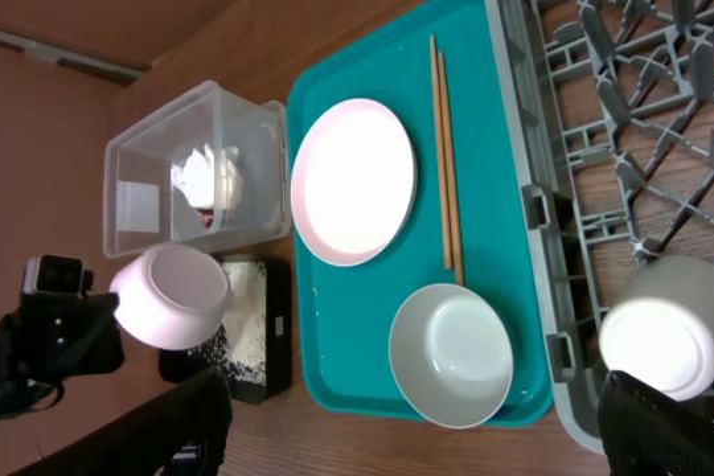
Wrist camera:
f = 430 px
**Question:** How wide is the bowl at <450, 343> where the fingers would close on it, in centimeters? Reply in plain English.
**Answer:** The bowl at <450, 343> measures 11.1 centimeters across.

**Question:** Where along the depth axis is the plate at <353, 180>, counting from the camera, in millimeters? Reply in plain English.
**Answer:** From the lens, the plate at <353, 180> is about 493 millimeters away.

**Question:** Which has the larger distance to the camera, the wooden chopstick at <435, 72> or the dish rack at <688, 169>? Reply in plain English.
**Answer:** Between the wooden chopstick at <435, 72> and the dish rack at <688, 169>, the greater distance from the camera belongs to the wooden chopstick.

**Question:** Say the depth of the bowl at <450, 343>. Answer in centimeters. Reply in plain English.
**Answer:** Seen from the camera, the bowl at <450, 343> lies at a depth of 40.7 centimeters.

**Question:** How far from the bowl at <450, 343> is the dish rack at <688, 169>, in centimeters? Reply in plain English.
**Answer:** The distance separating the dish rack at <688, 169> and the bowl at <450, 343> is roughly 24.3 centimeters.

